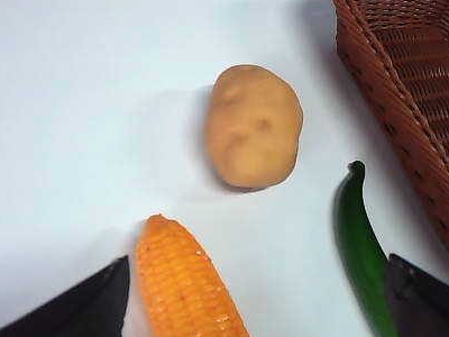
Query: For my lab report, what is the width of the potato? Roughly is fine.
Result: roughly 6cm
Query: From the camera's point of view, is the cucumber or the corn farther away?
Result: the cucumber
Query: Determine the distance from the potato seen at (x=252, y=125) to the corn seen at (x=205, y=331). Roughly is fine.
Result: roughly 12cm
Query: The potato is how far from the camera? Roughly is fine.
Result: roughly 31cm
